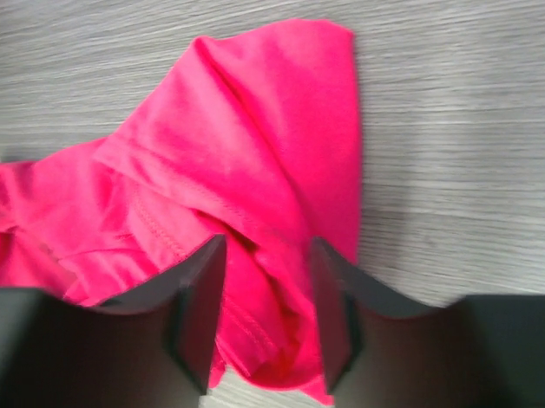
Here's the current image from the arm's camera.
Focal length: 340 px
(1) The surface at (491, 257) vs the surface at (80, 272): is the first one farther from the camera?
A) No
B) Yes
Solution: A
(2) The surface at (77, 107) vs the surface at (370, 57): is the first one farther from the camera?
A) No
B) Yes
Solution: B
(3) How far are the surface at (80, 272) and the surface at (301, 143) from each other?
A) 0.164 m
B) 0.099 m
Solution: A
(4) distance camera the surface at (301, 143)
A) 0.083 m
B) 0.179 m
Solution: B
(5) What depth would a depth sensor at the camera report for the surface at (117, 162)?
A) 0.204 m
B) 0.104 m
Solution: A
